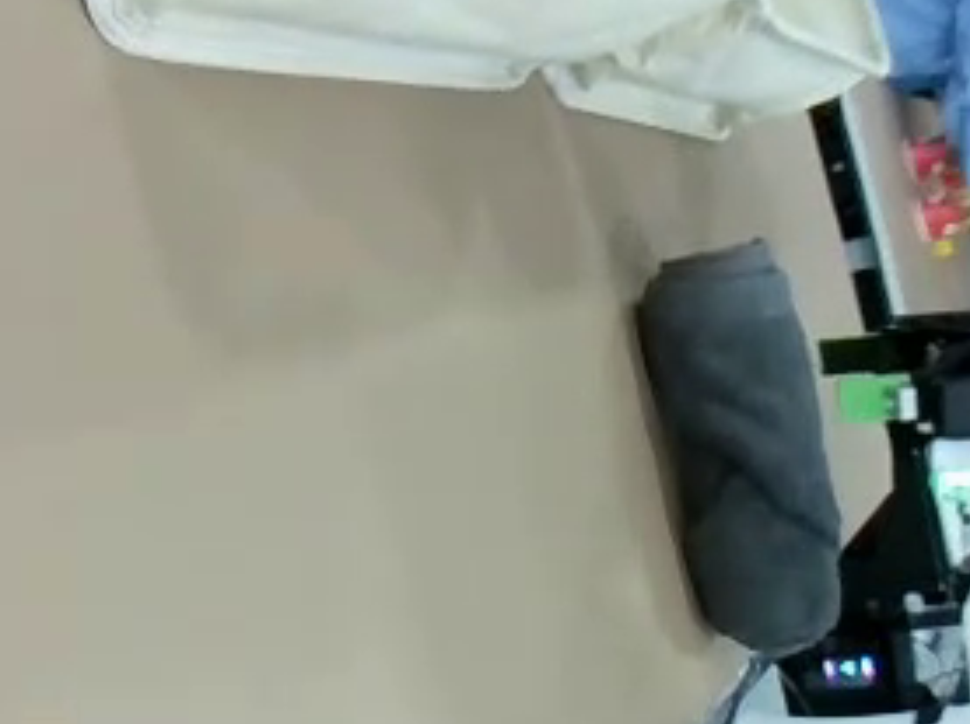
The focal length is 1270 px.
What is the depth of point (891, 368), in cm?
60.9
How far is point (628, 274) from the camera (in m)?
0.639
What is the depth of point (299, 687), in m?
0.374
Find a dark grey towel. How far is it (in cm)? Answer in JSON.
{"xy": [737, 442], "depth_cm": 60.7}
